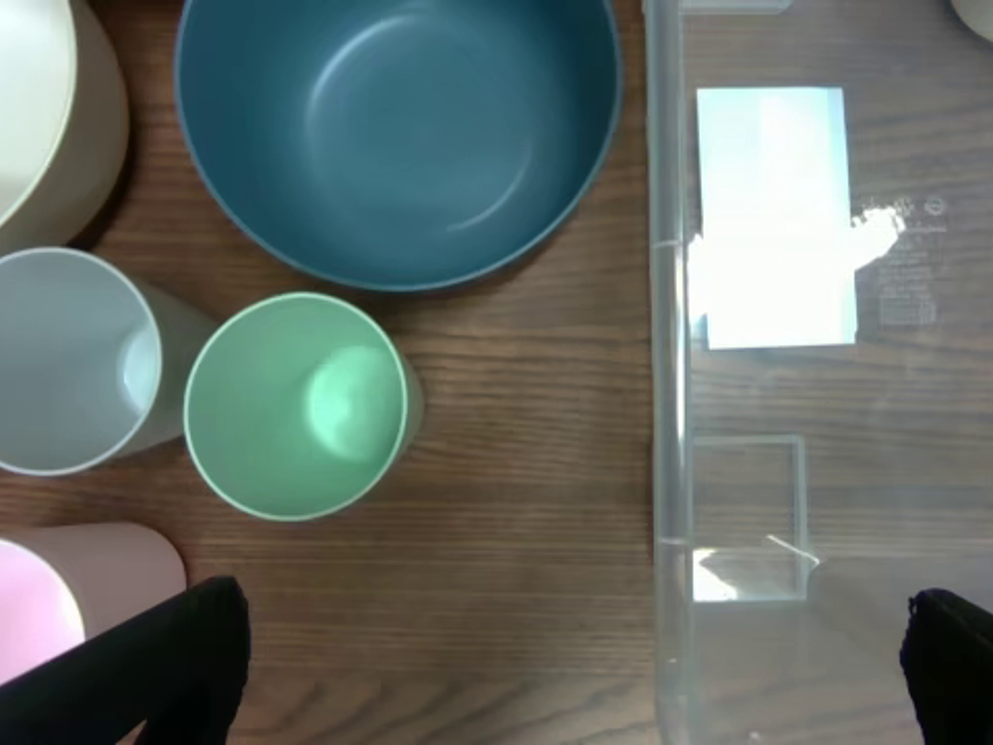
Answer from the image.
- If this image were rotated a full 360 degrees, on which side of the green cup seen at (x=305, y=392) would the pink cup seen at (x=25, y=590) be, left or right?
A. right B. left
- B
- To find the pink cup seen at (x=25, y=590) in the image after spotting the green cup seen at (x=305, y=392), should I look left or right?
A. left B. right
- A
